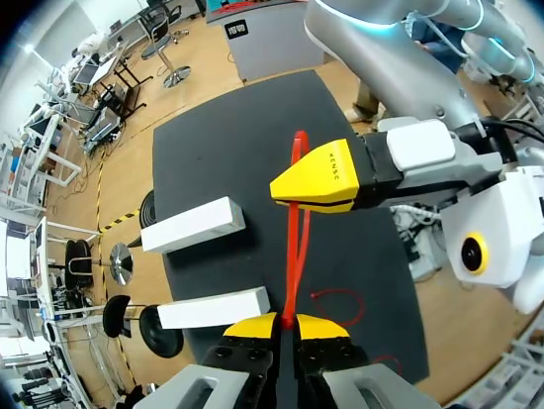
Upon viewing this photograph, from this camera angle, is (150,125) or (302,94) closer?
(302,94)

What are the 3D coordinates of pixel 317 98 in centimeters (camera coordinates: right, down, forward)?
(14.7, -37.1, 65.0)

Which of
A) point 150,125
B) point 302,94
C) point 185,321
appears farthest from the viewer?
point 150,125

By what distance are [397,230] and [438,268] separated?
3.495ft

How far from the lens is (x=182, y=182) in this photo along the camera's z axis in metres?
0.642

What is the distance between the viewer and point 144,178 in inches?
65.04

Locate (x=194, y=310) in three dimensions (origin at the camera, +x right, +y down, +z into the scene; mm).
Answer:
(-187, 241, 421)

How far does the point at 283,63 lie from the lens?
63.80 inches

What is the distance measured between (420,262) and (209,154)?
1.271m

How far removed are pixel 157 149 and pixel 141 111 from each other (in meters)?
1.898

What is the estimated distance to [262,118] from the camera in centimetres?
65.8

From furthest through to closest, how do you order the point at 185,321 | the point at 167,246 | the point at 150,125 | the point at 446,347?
1. the point at 150,125
2. the point at 446,347
3. the point at 167,246
4. the point at 185,321

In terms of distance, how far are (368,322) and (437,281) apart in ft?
3.639

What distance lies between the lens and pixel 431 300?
102.8 centimetres

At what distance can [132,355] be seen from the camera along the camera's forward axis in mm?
1249

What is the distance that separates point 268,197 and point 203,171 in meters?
0.234

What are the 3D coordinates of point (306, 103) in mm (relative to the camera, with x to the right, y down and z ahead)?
(109, -347, 650)

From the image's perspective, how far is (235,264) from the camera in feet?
1.791

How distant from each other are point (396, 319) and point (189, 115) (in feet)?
3.210

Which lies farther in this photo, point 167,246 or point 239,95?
point 239,95

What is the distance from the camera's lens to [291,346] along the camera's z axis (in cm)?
46.4

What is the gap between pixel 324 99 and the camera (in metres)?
0.645

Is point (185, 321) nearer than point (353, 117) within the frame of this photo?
Yes
